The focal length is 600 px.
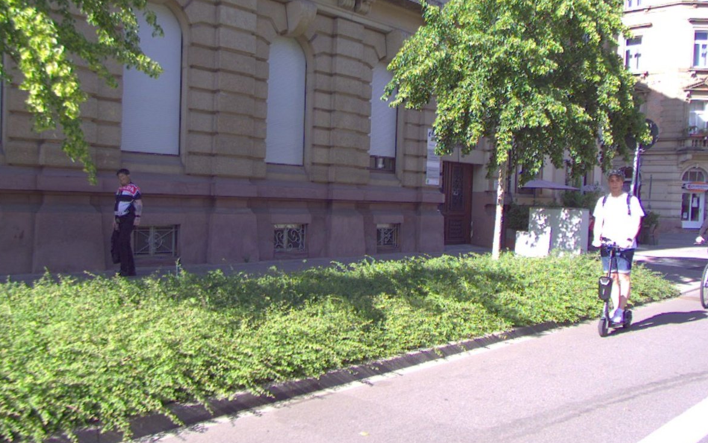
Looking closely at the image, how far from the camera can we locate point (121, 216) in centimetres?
937

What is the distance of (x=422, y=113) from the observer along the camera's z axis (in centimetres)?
1656

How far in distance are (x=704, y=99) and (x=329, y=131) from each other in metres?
31.3

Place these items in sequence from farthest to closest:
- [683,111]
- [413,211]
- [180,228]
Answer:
1. [683,111]
2. [413,211]
3. [180,228]

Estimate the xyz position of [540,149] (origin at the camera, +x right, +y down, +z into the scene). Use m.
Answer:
(3.83, -1.45, 12.99)

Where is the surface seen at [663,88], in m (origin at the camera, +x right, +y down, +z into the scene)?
(17.58, -7.36, 36.85)

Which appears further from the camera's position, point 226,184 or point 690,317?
point 226,184

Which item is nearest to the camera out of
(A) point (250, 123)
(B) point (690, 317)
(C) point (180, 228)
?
(B) point (690, 317)

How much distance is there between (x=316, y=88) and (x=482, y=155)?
23.2 ft

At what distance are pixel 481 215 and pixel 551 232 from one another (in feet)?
16.6

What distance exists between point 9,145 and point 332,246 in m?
7.30

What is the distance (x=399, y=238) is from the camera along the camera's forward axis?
16187 mm

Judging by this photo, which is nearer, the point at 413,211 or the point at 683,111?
the point at 413,211

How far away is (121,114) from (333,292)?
6144 mm

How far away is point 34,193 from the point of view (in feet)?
30.6

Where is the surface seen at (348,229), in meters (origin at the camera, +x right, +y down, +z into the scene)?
(-0.15, 0.17, 14.40)

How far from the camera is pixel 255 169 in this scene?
12.6m

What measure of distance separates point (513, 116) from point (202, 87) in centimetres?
583

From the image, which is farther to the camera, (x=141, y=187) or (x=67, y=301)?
(x=141, y=187)

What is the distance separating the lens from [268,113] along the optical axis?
518 inches

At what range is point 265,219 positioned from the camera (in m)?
12.7

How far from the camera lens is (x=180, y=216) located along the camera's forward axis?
36.7 feet

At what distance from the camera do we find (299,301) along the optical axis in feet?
21.9
